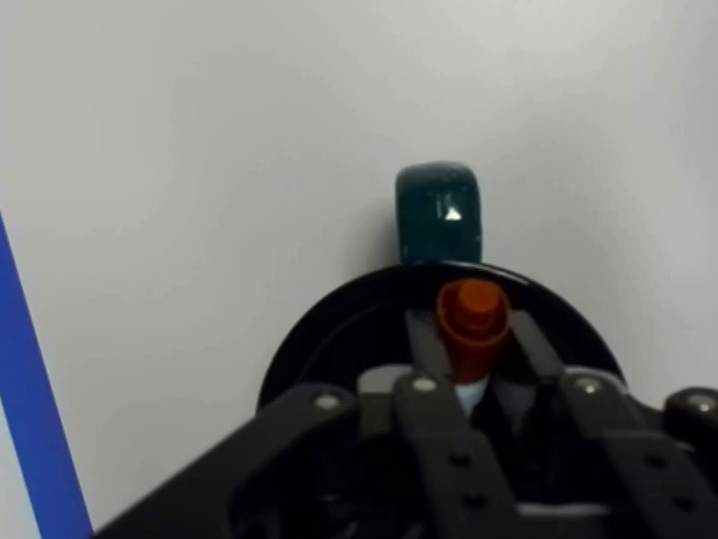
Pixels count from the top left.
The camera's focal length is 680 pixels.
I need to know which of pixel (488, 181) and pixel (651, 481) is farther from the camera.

Of pixel (488, 181) and pixel (651, 481), the one sitting further away is pixel (488, 181).

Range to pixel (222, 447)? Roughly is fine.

Relative to the camera, pixel (222, 447) sits at a depth of 106 mm.

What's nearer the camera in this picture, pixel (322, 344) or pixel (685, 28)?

Of pixel (322, 344) and pixel (685, 28), the shallower in depth is pixel (322, 344).

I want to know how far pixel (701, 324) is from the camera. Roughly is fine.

The distance from the camera to pixel (701, 324) is 267 mm.

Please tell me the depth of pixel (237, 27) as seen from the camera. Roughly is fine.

Pixel (237, 27) appears at a camera distance of 278 mm.

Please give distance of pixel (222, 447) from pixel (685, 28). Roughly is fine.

The estimated distance from pixel (685, 28) to pixel (222, 447) is 247 mm.

